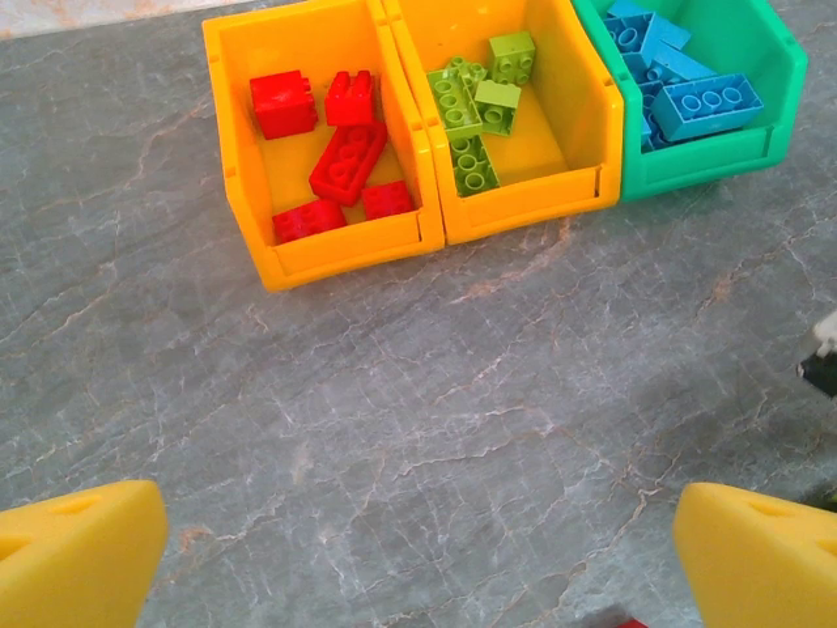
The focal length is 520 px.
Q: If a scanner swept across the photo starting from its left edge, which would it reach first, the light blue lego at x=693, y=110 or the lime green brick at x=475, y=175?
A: The lime green brick.
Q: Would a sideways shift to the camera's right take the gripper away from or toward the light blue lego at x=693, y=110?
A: Toward.
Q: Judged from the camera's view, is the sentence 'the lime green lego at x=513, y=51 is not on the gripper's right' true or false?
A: False.
